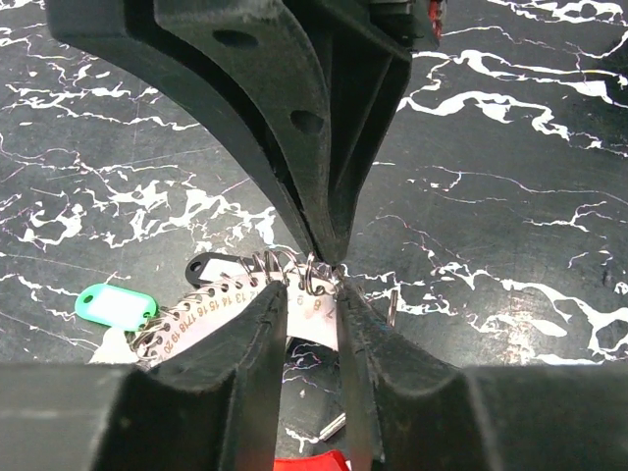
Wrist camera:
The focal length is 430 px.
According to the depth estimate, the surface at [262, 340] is 8.9 centimetres from the camera.
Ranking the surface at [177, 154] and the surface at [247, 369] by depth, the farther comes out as the surface at [177, 154].
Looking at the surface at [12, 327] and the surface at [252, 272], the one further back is the surface at [12, 327].
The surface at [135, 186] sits 27.8 centimetres from the camera.
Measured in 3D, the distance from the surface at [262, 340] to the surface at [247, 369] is 1.7 centimetres.
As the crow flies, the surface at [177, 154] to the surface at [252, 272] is 13.8 centimetres.
